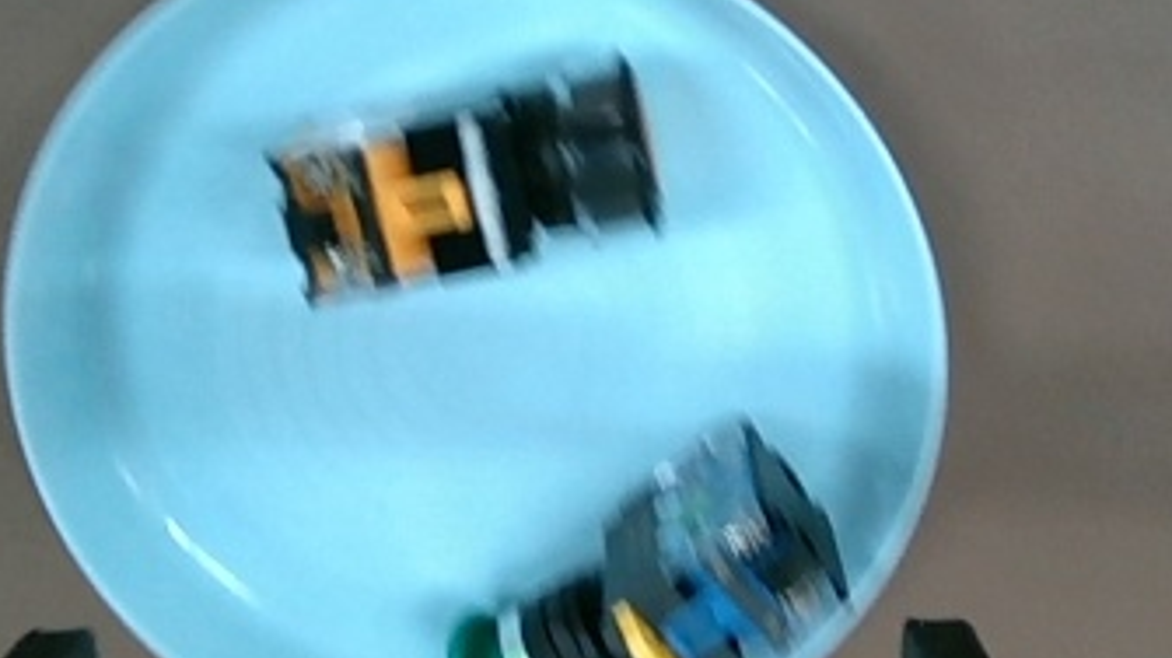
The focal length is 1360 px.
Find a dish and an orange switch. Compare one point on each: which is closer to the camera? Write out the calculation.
Dish: pixel (197, 404), depth ≈ 29.0 cm
Orange switch: pixel (449, 194), depth ≈ 23.8 cm
Depths: 23.8 < 29.0
Closer to the camera: orange switch
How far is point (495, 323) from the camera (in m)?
0.283
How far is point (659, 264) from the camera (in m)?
0.278
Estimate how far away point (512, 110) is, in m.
0.242
